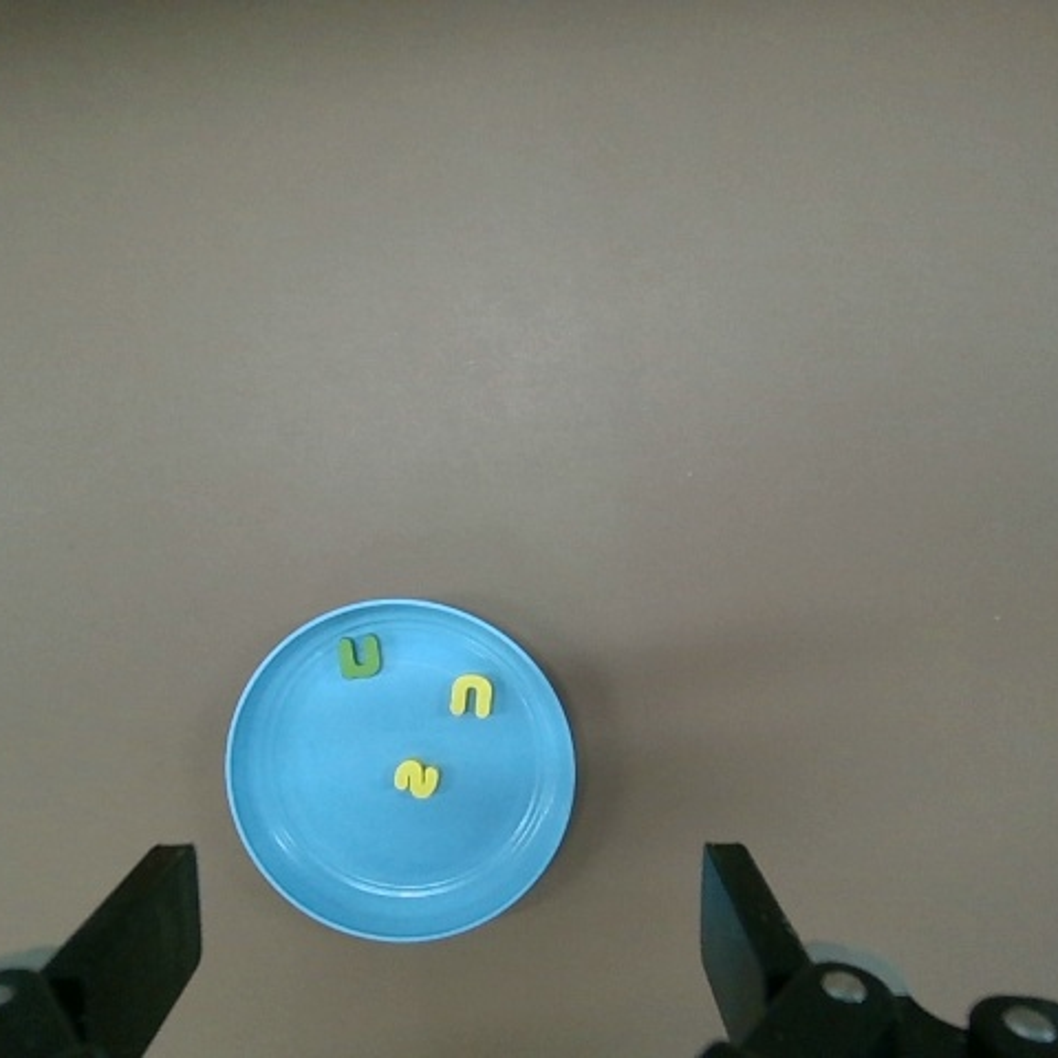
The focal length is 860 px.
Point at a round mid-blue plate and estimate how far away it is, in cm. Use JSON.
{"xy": [384, 849], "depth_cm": 49.9}
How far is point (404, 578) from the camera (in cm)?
49.8
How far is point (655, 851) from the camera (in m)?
0.50
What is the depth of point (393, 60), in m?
0.48
